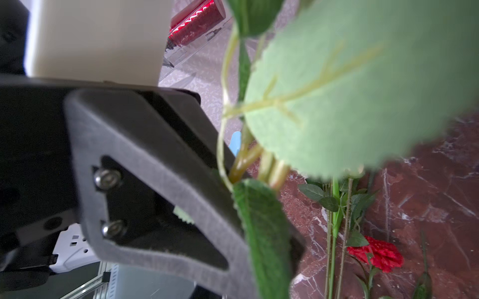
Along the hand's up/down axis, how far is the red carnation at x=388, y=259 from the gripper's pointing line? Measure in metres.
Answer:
down 0.173
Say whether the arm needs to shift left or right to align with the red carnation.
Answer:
right
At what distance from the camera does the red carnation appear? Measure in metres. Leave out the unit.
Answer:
0.265
